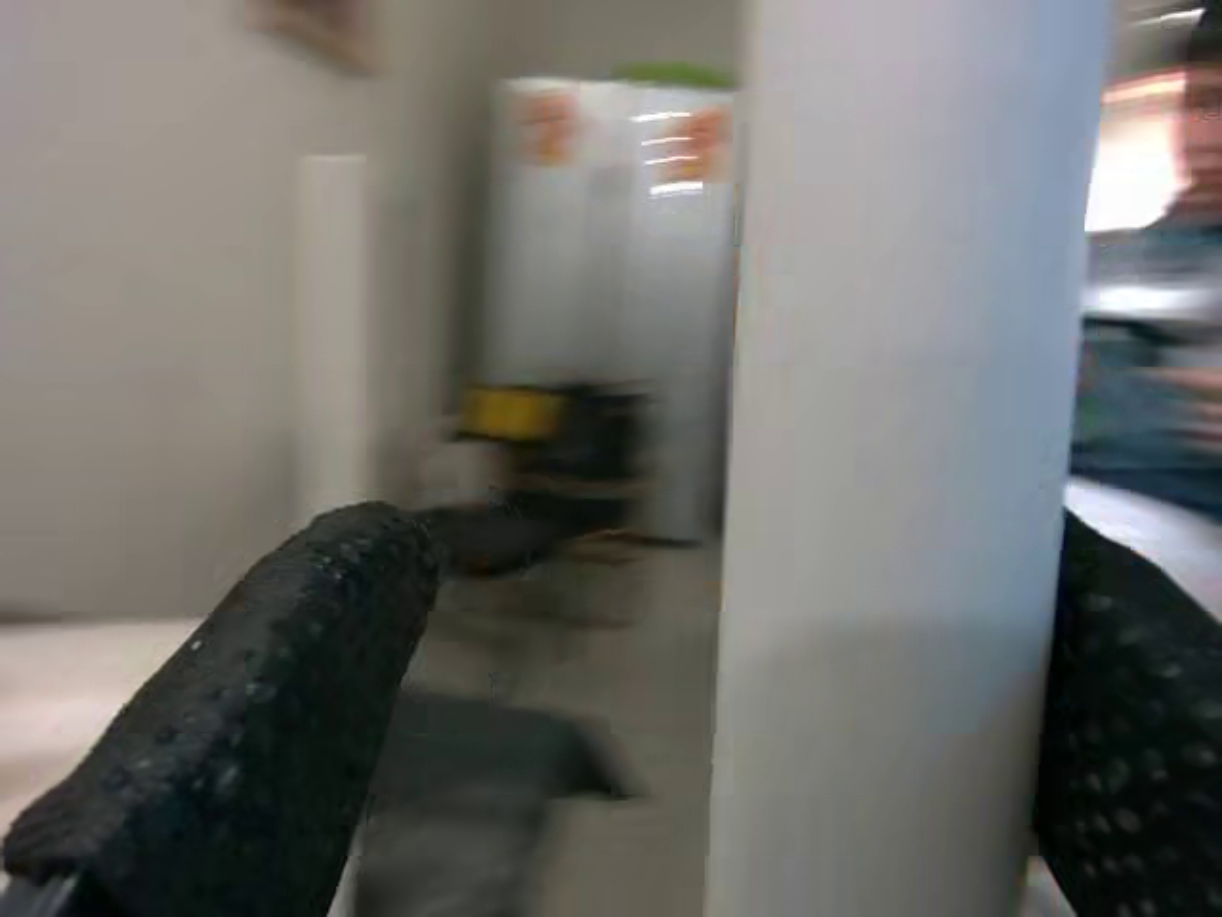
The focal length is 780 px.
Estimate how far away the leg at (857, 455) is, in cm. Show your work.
True size ≈ 3.0 cm
Opposite edges: (730, 450), (1065, 465)
Size in pixels = √((1065 - 730)² + (465 - 450)²) = 335 px
Depth = focal length × true size / size in pixels = 780 × 3.0 / 335 = 7.0 cm
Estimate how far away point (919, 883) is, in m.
0.072
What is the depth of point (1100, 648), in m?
0.069
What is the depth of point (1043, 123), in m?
0.062
